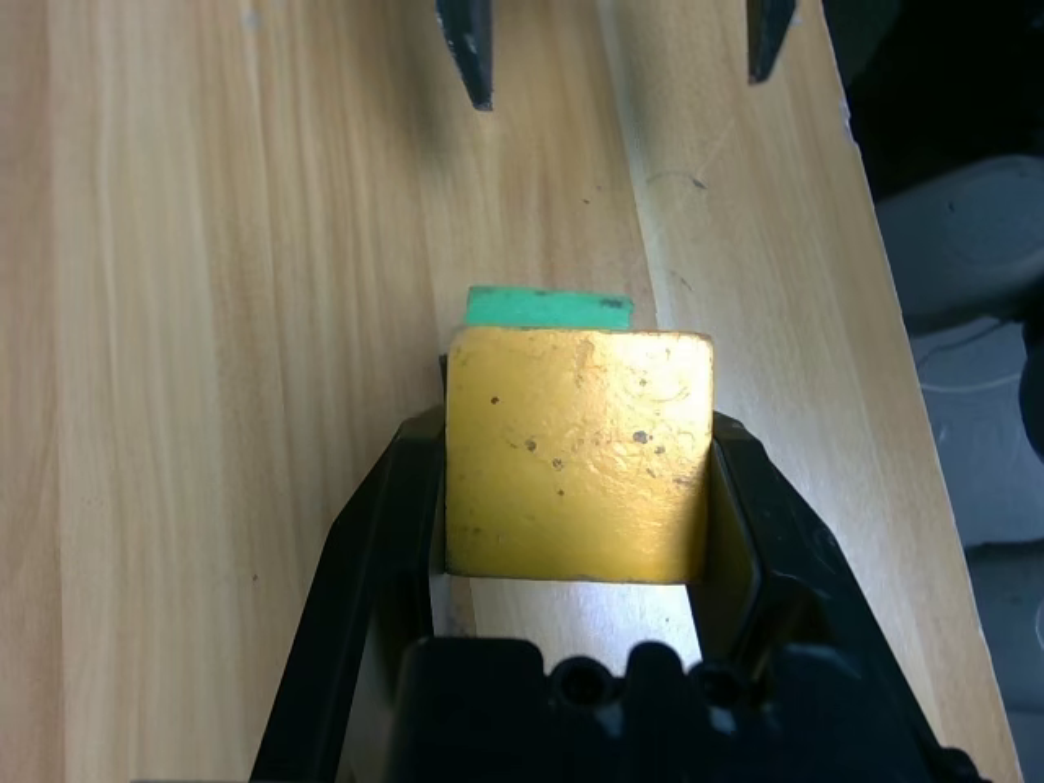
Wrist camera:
Which would a tape measure from the camera show a bigger reading for, the matte yellow cube at pixel (x=578, y=431) or the green block at pixel (x=495, y=305)?
the green block
If an editor dragged the two together until they overlapped, respecting occlusion by depth, which of the matte yellow cube at pixel (x=578, y=431) or the green block at pixel (x=495, y=305) would get covered?
the green block
